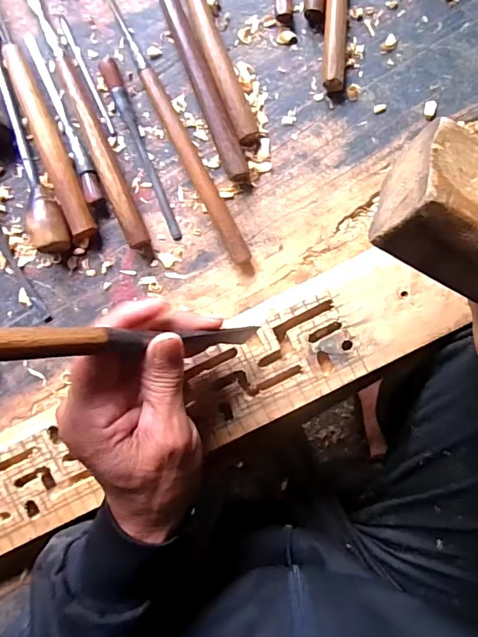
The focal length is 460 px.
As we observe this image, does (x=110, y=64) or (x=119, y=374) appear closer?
(x=119, y=374)

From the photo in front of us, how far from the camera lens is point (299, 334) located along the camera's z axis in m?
0.337

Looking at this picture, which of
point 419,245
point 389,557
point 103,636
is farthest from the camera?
point 389,557

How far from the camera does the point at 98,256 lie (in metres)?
0.384

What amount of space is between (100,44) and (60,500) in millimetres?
359

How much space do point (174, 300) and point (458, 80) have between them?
0.289 metres

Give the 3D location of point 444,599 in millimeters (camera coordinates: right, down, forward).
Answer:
(164, 221, 361)

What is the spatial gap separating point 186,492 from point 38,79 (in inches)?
13.15

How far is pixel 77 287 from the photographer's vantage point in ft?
1.273

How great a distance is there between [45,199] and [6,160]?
2.28 inches

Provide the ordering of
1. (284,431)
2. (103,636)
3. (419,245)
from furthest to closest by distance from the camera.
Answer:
(284,431) → (103,636) → (419,245)

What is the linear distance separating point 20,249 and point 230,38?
0.796ft

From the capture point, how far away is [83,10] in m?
0.372

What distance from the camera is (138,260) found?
379 mm

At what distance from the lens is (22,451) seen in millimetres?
371

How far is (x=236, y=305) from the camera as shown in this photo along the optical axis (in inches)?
14.57

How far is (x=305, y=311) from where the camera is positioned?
0.336m

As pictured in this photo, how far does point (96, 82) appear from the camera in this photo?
371mm

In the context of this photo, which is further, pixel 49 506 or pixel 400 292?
pixel 49 506

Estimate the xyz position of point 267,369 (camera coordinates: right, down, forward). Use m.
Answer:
(0.023, 0.037, 0.342)

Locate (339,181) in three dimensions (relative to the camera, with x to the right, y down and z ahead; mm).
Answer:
(81, -111, 352)

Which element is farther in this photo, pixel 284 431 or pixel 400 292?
pixel 284 431

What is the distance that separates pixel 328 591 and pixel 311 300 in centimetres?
20.3
